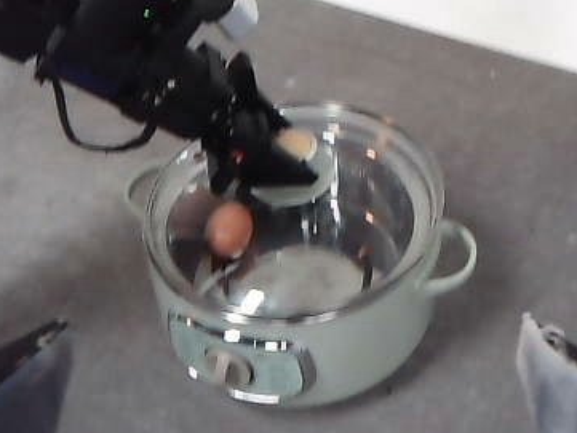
From the camera, how far is pixel (x=293, y=334) in centimetres?
51.0 cm.

From the camera, how far is pixel (x=15, y=238) in centimetres?
76.8 cm.

From the camera, how far is pixel (x=424, y=238) in centimetres?
55.4 cm.

From the camera, how far is pixel (x=413, y=374) in centimetres?
61.8 cm.

From the camera, how far is pixel (x=472, y=226) in centimetres?
72.6 cm.

From the camera, how far is pixel (x=219, y=328) in centimetres?
52.1 cm.

How distant is pixel (x=413, y=374) from pixel (x=424, y=238) in centimetres?
13.4 cm.

How far into the scene is pixel (x=357, y=139), counting from the camera in centimetres?
62.6 cm.

